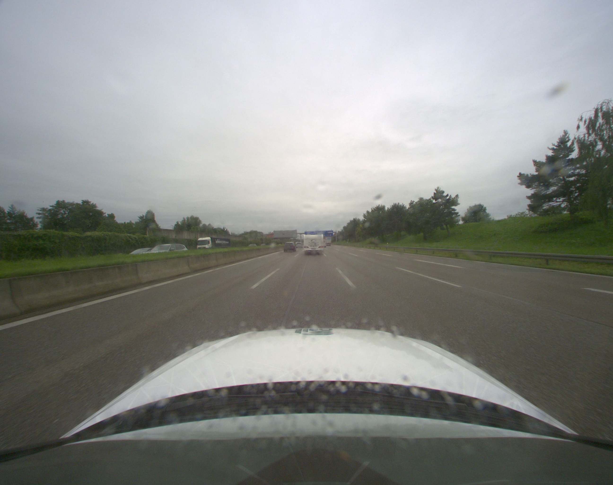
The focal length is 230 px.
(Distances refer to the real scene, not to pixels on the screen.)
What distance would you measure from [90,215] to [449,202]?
252 ft

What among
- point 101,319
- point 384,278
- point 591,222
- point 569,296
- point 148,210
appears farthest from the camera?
point 148,210

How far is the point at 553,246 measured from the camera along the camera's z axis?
20.9 metres

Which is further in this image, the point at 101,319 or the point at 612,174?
the point at 612,174

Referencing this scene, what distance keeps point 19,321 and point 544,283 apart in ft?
46.8

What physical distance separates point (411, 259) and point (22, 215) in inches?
2545

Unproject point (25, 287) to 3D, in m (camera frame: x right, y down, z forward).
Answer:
(-6.60, 1.06, 5.31)

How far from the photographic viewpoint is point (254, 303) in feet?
19.1

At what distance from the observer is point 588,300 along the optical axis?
18.7 feet

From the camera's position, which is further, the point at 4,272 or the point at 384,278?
the point at 384,278

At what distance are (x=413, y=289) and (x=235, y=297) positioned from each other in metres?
5.48

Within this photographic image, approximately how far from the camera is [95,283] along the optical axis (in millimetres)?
6967

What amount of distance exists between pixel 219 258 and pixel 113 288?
8.73 m

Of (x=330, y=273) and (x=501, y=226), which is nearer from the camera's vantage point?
(x=330, y=273)

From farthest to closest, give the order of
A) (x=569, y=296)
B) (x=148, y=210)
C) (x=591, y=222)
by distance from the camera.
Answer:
(x=148, y=210) > (x=591, y=222) > (x=569, y=296)

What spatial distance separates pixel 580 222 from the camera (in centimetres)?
2402

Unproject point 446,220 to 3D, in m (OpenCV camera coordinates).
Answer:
(25.21, -3.72, 42.59)

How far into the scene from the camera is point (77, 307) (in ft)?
18.5

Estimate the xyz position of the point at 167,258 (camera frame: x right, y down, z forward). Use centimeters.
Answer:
(-666, 80, 1069)

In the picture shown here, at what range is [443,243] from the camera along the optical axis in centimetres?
3530

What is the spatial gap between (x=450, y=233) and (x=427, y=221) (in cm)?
461

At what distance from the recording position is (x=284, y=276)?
34.4 feet

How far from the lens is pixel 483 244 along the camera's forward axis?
88.9 ft
